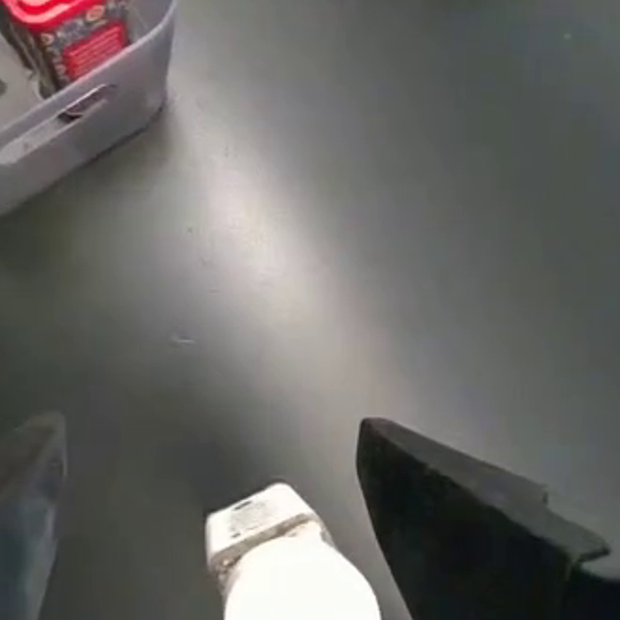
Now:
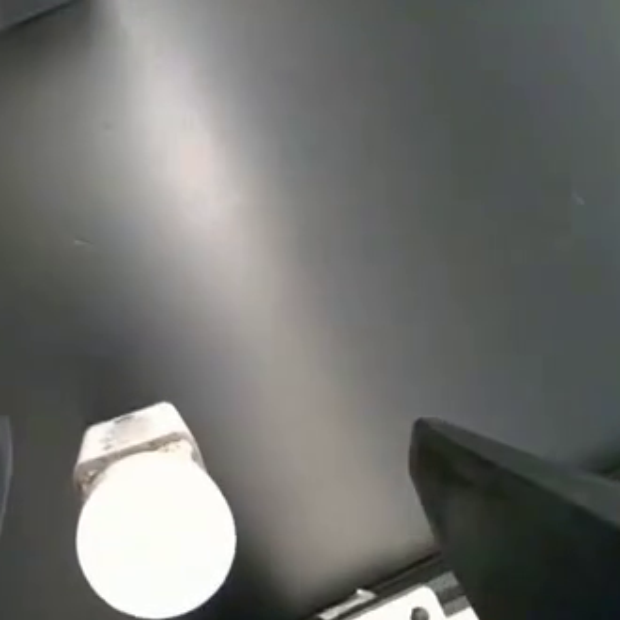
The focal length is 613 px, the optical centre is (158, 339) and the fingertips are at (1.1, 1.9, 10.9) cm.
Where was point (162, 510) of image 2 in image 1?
[304, 595]
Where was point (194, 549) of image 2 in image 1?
out of view
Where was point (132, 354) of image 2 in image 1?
[238, 440]
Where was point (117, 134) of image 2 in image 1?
[200, 236]
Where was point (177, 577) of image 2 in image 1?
out of view
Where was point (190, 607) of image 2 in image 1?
out of view
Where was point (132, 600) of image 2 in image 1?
out of view
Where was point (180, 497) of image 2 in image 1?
[319, 581]
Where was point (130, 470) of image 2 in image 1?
[264, 558]
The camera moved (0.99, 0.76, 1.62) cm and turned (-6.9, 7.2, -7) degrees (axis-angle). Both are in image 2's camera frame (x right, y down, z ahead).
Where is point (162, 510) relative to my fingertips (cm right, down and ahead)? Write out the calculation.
Match in image 1: (304, 595)
Lens distortion: small
Without the rotation = (304, 595) rotated by (6.9, -7.2, 7) degrees = (195, 519)
Disparity in x = 195 - 162 = 33 px
Pixels from centre = 195 - 158 = 37 px
Depth = (focal length * move right - pixels from centre * move ahead) / disparity = (613 * 0.99 - 37 * 1.62) / 33 = (606.87 - 59.94) / 33 = 546.93 / 33 = 16.6 cm
Right of the camera = (x - centre x) * depth / focal length = (162 - 158) * 16.6 / 613 = 0.1 cm
Down from the camera = (y - centre y) * depth / focal length = (510 - 339) * 16.6 / 613 = 4.6 cm
From the fingertips = (right, down, depth) - fingertips = (0.1, 4.6, 16.6) - (1.1, 1.9, 10.9) = (-1.0, 2.7, 5.7) cm
Is that point where the fingertips would close? no
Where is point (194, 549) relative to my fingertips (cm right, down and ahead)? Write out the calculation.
Match in image 1: out of view, so can't triangulate
Estimated depth: about 17.0 cm
Right of the camera = (x - centre x) * depth / focal length = (194 - 158) * 17.0 / 613 = 1.0 cm
Down from the camera = (y - centre y) * depth / focal length = (549 - 339) * 17.0 / 613 = 5.8 cm
From the fingertips = (right, down, depth) - fingertips = (1.0, 5.8, 17.0) - (1.1, 1.9, 10.9) = (-0.1, 3.9, 6.1) cm
Is that point where the fingertips would close? no
